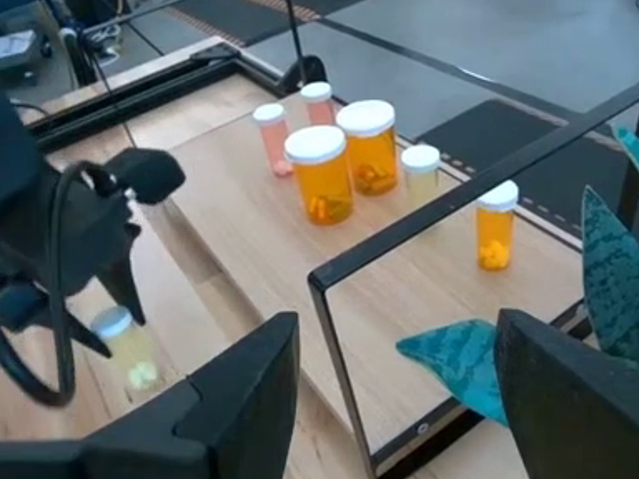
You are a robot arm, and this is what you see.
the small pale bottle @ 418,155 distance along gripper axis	27.6 centimeters
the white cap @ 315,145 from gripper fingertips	29.9 centimeters
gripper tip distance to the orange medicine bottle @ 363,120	32.2 centimeters
